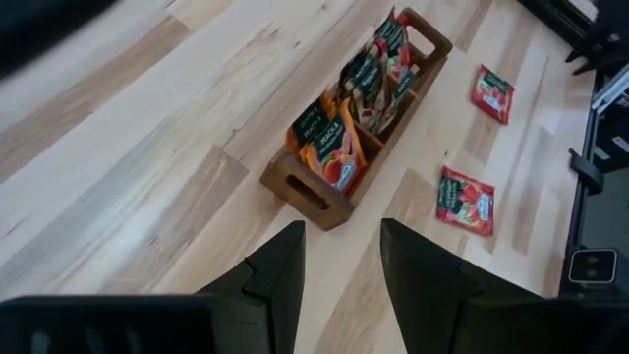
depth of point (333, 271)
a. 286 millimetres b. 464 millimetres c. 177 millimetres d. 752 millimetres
a
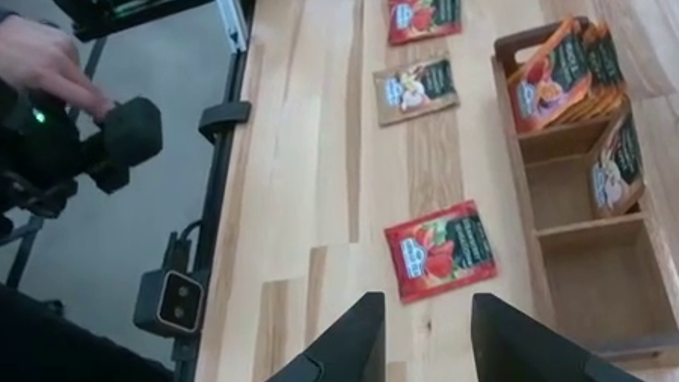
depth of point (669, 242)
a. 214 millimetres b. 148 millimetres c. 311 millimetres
c
